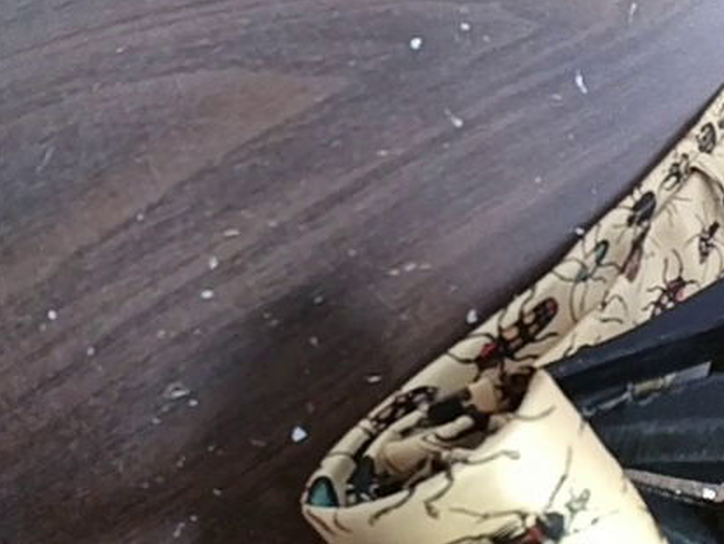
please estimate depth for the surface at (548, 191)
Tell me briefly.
The range from the camera to the surface at (548, 191) is 0.170 meters.
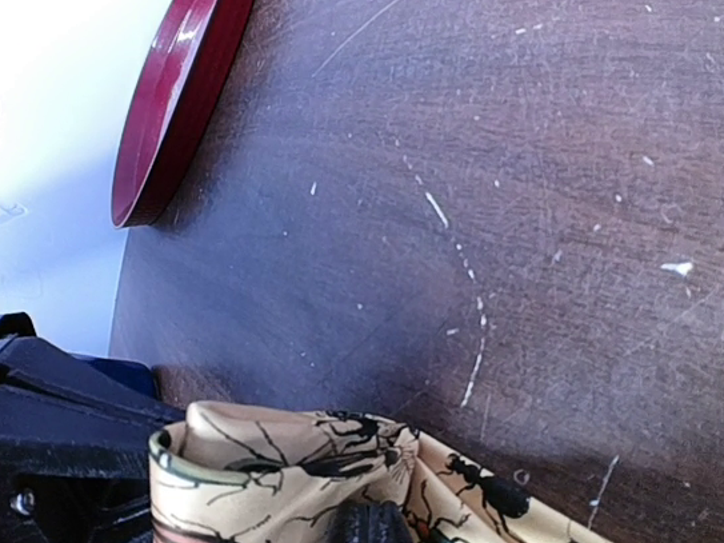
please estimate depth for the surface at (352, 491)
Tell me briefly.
The range from the camera to the surface at (352, 491) is 0.083 meters.
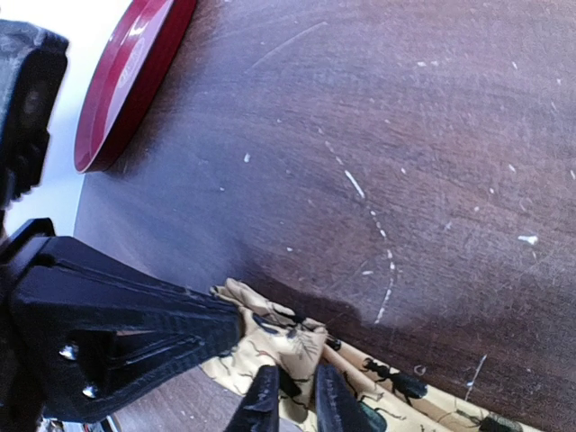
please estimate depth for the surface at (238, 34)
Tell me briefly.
The range from the camera to the surface at (238, 34) is 0.172 meters.
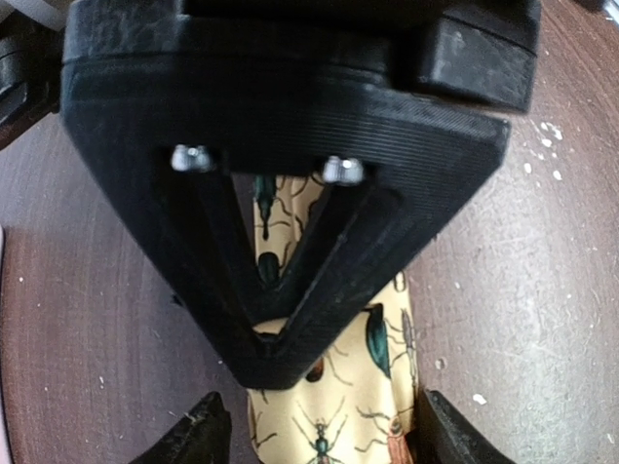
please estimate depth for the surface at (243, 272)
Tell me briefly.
The range from the camera to the surface at (243, 272) is 0.095 meters.
